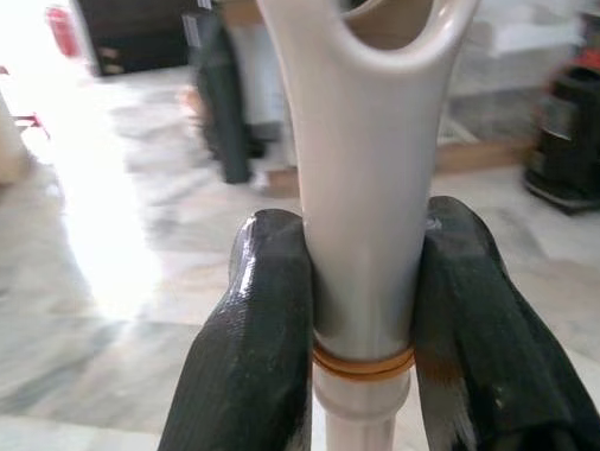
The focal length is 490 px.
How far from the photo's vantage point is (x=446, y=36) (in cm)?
6.2

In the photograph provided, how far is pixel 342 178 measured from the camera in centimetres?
6.9

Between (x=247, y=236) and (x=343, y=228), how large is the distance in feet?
0.06

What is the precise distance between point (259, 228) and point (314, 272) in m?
0.01

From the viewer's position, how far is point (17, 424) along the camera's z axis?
1053 mm

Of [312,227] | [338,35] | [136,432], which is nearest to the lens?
[338,35]

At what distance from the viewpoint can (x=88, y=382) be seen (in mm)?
1115

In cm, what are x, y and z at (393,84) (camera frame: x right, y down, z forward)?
(1.2, -1.8, 6.0)

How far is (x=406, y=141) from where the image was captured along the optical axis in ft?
0.21

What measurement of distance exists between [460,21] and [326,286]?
0.154 feet

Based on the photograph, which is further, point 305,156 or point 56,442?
point 56,442

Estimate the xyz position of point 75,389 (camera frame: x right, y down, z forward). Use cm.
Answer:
(-49.5, 36.2, 110.5)

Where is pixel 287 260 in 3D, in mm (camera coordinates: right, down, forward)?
(-2, 5, 76)

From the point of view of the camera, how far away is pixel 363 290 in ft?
0.27

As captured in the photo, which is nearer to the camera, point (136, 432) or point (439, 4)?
point (439, 4)

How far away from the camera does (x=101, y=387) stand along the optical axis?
1.10 metres

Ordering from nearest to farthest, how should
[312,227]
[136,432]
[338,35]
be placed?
[338,35] < [312,227] < [136,432]

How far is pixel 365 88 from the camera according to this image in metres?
0.06

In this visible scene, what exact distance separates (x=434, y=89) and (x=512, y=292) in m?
0.03

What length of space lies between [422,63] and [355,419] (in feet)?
0.27

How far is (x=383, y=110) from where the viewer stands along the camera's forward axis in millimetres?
62

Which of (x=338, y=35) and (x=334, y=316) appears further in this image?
(x=334, y=316)
